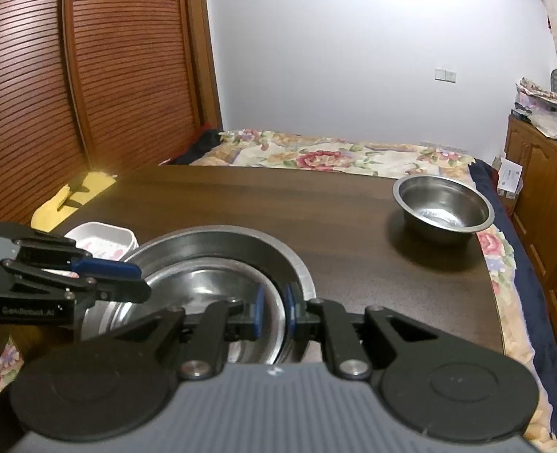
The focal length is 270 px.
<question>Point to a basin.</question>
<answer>(189, 285)</answer>
